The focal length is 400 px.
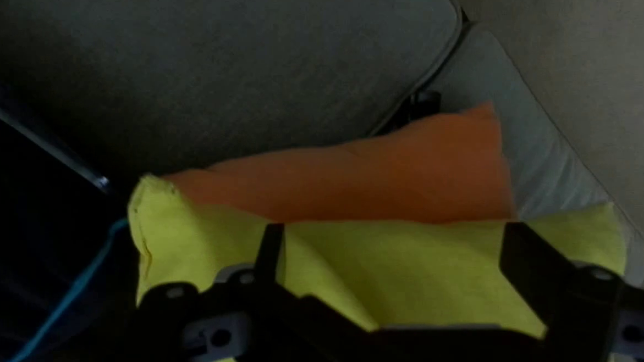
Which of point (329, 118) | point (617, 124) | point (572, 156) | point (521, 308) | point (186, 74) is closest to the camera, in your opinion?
point (521, 308)

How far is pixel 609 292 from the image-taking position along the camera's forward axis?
10.6cm

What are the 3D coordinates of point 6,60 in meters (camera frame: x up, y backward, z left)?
(0.101, -0.338, 0.264)

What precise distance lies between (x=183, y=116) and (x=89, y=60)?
0.09 metres

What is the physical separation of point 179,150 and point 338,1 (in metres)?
0.22

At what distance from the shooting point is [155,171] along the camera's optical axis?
1.293 feet

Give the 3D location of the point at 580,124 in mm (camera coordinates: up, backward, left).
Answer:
(178, -1275, -811)

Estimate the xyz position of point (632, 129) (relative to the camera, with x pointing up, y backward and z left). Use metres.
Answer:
(0.170, -1.336, -1.019)

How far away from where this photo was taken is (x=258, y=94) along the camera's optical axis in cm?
40.7

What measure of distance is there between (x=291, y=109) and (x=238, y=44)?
0.266 ft

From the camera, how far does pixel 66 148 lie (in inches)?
12.67

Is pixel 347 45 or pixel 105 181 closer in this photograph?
pixel 105 181

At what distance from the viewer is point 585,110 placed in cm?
126.6

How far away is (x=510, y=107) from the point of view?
525 mm

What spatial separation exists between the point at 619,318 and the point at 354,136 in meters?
0.37

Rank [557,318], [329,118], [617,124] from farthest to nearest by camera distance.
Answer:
[617,124] > [329,118] > [557,318]

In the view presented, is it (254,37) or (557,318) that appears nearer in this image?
(557,318)

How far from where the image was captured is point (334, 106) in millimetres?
435

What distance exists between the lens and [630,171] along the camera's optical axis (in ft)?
4.53

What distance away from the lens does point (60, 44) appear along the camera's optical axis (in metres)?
0.35

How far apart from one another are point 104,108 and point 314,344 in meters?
0.36

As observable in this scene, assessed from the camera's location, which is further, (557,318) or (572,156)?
(572,156)

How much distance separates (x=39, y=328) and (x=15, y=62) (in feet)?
0.73
